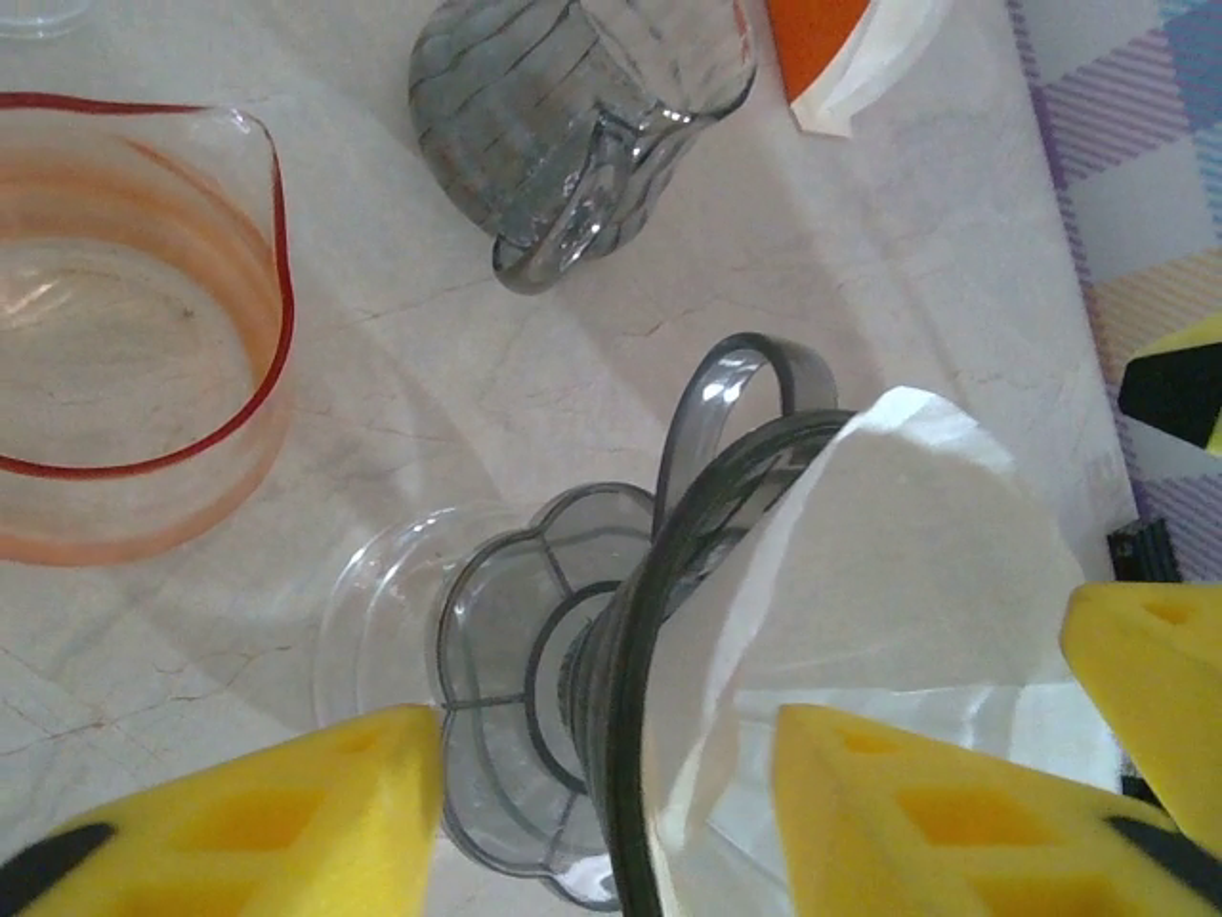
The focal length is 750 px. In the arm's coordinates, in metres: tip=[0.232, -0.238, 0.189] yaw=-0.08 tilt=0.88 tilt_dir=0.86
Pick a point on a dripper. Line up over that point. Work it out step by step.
Dripper: at (526, 669)
Going straight down, the gripper lands at: (606, 744)
Error right in the image: about 0.028 m (measured in the arm's xy plane; from this camera angle, the point appears left of the landing spot)
Error up in the image: about 0.005 m
Image right, in the arm's axes = (cos(yaw), sin(yaw)) = (cos(-0.08), sin(-0.08)) = (0.997, -0.080)
Image up, in the arm's axes = (-sin(yaw), cos(yaw)) = (0.080, 0.997)
Move = error right * image right + error up * image up = 0.028 * (0.997, -0.080) + 0.005 * (0.080, 0.997) = (0.028, 0.003) m
New position = tip + move = (0.232, -0.238) + (0.028, 0.003) = (0.260, -0.235) m
Distance to move = sqrt(0.028^2 + 0.003^2) = 0.028 m
Lined up before the move (within 0.02 m)? 0.028 >= 0.02, so no
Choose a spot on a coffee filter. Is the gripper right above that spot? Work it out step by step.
Coffee filter: at (898, 554)
Going straight down, the gripper lands at: (606, 744)
Error right in the image: about 0.072 m
Error up in the image: about 0.027 m
Image right, in the arm's axes = (cos(yaw), sin(yaw)) = (cos(-0.08), sin(-0.08)) = (0.997, -0.080)
Image up, in the arm's axes = (-sin(yaw), cos(yaw)) = (0.080, 0.997)
Move = error right * image right + error up * image up = 0.072 * (0.997, -0.080) + 0.027 * (0.080, 0.997) = (0.074, 0.021) m
New position = tip + move = (0.232, -0.238) + (0.074, 0.021) = (0.306, -0.217) m
Distance to move = sqrt(0.074^2 + 0.021^2) = 0.077 m
Lined up (within 0.02 m)? 0.077 >= 0.02, so no
